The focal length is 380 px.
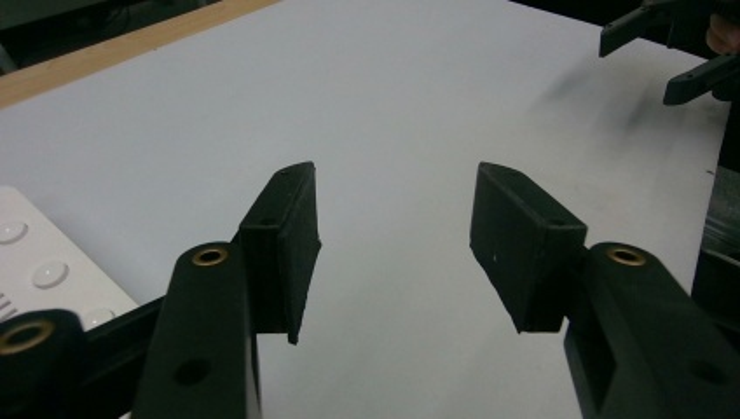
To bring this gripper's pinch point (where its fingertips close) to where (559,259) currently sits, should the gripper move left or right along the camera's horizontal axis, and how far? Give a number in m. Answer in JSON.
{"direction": "right", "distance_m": 0.035}

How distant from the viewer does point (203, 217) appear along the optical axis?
0.258 metres

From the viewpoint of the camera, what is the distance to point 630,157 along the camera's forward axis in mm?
316

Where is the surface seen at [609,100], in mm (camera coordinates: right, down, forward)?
(238, -109, 373)

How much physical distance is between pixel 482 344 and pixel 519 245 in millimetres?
141

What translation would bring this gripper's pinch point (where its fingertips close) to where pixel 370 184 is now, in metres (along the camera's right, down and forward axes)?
(-0.004, -0.015, 0.177)

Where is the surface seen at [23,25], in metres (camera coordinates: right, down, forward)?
(-1.361, -0.724, 1.482)

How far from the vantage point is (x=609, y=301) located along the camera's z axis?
64 millimetres

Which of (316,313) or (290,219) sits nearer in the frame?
(290,219)

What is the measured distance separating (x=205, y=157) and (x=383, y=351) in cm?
20.3

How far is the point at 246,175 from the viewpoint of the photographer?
28.5 cm

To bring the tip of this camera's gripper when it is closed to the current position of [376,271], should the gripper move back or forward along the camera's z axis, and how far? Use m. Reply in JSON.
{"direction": "forward", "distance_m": 0.127}

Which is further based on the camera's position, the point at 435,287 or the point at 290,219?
the point at 435,287

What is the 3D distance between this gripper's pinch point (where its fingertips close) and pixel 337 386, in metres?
0.126

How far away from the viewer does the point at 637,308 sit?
0.062m

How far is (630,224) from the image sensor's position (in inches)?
10.54

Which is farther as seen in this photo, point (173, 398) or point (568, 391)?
point (568, 391)

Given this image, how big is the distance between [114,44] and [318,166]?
339 millimetres

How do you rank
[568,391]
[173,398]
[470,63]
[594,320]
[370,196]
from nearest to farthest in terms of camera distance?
[173,398]
[594,320]
[568,391]
[370,196]
[470,63]

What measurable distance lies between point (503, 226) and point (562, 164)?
0.251 m

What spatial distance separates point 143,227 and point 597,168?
343 mm

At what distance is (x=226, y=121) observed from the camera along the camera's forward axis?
32.7 centimetres

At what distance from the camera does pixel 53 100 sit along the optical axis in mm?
336

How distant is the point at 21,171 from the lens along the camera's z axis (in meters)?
0.278

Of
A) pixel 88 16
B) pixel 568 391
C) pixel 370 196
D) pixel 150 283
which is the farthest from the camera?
pixel 88 16

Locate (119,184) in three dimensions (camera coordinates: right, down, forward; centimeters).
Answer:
(-18.3, -1.9, 27.5)

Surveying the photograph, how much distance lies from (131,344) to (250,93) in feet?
1.064
